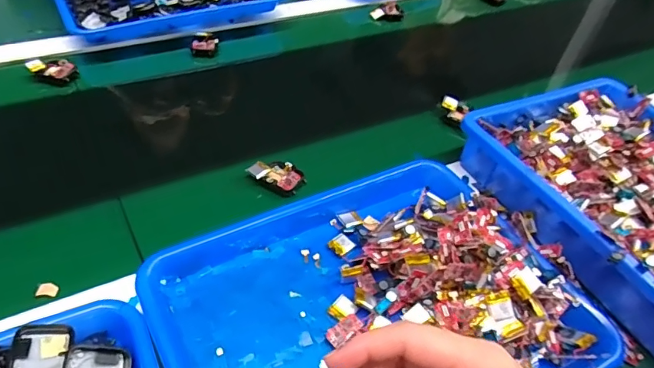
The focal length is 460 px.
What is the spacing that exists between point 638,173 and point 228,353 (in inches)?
17.63

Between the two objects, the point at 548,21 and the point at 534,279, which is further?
the point at 548,21

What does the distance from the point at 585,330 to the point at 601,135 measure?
0.773 ft

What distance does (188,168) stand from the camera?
3.895 ft

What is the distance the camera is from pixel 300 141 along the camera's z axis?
42.17 inches

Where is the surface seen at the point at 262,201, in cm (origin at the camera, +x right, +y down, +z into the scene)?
(-7.0, 1.9, 49.3)

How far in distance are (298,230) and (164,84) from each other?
0.556 metres

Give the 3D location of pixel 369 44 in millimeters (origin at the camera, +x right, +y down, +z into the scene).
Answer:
(116, -392, 1329)

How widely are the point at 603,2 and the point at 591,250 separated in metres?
1.047

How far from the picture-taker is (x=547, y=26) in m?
1.337

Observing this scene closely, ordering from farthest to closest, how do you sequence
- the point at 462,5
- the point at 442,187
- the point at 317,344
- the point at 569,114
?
the point at 462,5 → the point at 569,114 → the point at 442,187 → the point at 317,344

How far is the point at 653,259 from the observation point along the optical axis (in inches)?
16.73

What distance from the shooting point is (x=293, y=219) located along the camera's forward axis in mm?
455

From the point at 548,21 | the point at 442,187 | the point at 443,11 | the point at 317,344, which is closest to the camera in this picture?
the point at 317,344

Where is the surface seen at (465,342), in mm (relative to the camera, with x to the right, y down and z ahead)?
(69, 80, 235)

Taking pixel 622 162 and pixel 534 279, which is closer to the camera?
pixel 534 279

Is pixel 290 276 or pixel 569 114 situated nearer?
pixel 290 276

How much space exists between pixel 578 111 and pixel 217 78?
0.631 m

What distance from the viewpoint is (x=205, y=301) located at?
1.224 feet

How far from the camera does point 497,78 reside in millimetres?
1504

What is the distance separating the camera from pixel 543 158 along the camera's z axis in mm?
498

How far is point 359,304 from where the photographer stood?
0.385m

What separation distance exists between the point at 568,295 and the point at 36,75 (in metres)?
0.633
